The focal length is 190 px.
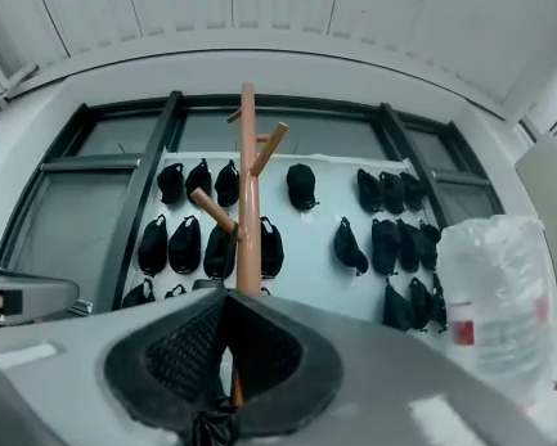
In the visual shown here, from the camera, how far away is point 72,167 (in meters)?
0.708

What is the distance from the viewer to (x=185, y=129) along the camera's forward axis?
1.174 m

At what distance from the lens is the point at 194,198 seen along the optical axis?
22.9 cm

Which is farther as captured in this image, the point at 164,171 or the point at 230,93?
the point at 230,93

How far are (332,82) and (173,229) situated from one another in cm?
145.0

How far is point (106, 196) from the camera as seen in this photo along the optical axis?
2.477 ft

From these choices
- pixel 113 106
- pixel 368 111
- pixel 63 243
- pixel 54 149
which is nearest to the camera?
pixel 63 243

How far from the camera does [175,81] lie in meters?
1.011

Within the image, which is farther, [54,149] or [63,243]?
[54,149]

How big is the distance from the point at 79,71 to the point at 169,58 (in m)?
0.813

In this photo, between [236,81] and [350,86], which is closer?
[236,81]

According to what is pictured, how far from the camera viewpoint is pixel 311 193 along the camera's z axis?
0.966m

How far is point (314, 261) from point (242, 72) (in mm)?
1248

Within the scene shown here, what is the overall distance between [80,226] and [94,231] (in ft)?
0.372

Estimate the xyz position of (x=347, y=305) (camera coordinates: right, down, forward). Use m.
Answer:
(0.304, 0.352, 0.837)

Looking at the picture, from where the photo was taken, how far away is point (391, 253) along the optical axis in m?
0.912

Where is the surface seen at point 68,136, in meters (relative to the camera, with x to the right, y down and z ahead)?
(-1.548, -0.615, 0.831)

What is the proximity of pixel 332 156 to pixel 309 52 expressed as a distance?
2.414 ft

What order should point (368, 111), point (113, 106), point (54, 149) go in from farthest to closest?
point (368, 111)
point (113, 106)
point (54, 149)

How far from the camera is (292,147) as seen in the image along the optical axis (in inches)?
48.56

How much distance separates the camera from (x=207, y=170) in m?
0.924

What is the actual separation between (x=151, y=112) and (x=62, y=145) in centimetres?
75.7

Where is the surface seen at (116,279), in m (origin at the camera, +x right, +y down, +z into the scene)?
(-0.605, 0.246, 0.584)
